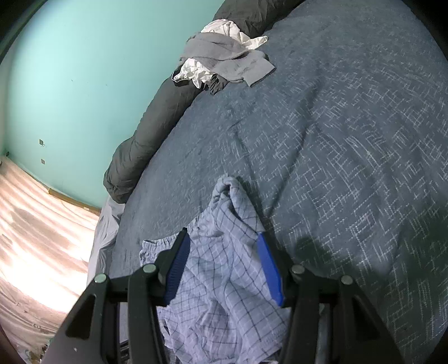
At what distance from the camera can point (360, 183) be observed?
10.9 cm

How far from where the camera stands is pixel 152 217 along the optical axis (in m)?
0.491

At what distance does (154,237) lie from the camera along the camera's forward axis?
1.333 feet

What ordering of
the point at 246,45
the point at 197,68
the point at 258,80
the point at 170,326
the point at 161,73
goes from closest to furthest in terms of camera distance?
the point at 170,326 < the point at 258,80 < the point at 246,45 < the point at 197,68 < the point at 161,73

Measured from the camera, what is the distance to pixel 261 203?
186 mm

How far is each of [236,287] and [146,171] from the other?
0.919 m

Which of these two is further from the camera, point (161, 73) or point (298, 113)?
point (161, 73)

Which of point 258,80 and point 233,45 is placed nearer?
point 258,80

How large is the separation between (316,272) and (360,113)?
0.526 ft

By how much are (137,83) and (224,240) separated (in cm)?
117.3

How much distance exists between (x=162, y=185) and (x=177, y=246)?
45.5cm

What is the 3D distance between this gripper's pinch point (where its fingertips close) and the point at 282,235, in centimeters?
5.9

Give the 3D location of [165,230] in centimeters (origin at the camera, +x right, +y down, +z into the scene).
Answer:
(-13.2, 8.4, 36.8)

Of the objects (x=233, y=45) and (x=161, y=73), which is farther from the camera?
(x=161, y=73)

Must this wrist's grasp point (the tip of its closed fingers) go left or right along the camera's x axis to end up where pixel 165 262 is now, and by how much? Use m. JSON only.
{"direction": "left", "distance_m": 0.033}

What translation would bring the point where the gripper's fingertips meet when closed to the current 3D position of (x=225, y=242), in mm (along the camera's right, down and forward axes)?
(1, 19, 62)

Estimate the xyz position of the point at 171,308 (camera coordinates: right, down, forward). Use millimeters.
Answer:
(-78, 169, 202)

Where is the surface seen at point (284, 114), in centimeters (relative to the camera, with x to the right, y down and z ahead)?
(8.4, -10.9, 21.2)

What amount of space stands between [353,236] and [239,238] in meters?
0.105

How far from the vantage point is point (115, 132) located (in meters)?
1.094

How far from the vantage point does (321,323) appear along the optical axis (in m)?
0.082

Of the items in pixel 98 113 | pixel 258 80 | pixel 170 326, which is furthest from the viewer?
pixel 98 113

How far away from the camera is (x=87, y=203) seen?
1626 millimetres

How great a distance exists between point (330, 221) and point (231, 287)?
0.108 m

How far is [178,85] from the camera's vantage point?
2.157ft

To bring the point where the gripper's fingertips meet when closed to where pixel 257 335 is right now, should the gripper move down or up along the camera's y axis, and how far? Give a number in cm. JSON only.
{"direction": "down", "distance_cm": 7.0}

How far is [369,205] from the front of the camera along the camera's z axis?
0.320 feet
